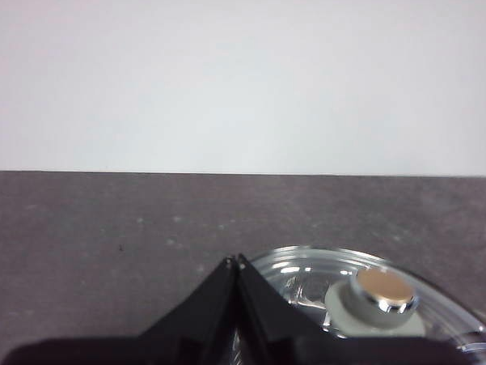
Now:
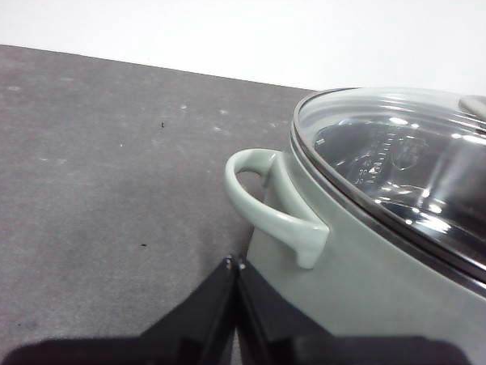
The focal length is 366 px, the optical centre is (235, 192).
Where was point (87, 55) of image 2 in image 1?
[48, 169]
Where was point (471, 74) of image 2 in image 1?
[396, 145]
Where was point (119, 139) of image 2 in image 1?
[81, 274]
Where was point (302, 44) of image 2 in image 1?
[244, 139]
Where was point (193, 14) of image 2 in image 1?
[144, 125]
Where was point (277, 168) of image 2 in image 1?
out of view
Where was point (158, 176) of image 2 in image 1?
[118, 313]
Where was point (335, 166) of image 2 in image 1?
hidden
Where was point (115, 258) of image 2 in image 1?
out of view
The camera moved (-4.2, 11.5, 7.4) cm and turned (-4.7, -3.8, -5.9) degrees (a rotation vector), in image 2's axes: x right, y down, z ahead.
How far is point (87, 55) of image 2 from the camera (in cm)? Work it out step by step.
Match in image 1: (48, 169)
Lens distortion: small
With the camera's turn undone = (48, 169) rotated by (4.7, 3.8, 5.9) degrees = (81, 122)
Disparity in y = 122 - 55 = 67 px
Pixels from centre = 122 - 192 = -70 px
Depth = (focal length × move down - pixels from centre × move ahead) / disparity = (366 × 11.5 - (-70) × 7.4) / 67 = (4209 - (-518)) / 67 = 4727 / 67 = 70.6 cm
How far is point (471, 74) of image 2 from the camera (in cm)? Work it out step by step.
Match in image 1: (396, 145)
Lens distortion: small
With the camera's turn undone = (396, 145) rotated by (4.7, 3.8, 5.9) degrees = (434, 131)
Disparity in y = 131 - 74 = 57 px
Pixels from centre = 131 - 192 = -61 px
Depth = (focal length × move down - pixels from centre × move ahead) / disparity = (366 × 11.5 - (-61) × 7.4) / 57 = (4209 - (-451.4)) / 57 = 4660.4 / 57 = 81.8 cm
